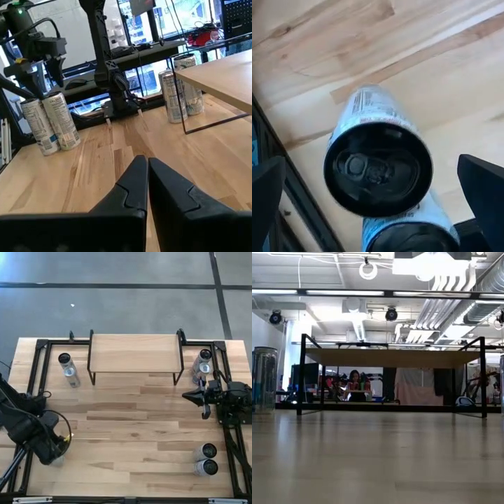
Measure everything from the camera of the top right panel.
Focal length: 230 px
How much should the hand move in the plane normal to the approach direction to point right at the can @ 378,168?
0.4 cm to the right / 0.4 cm down.
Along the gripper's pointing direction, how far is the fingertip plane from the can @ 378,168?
0.6 cm.
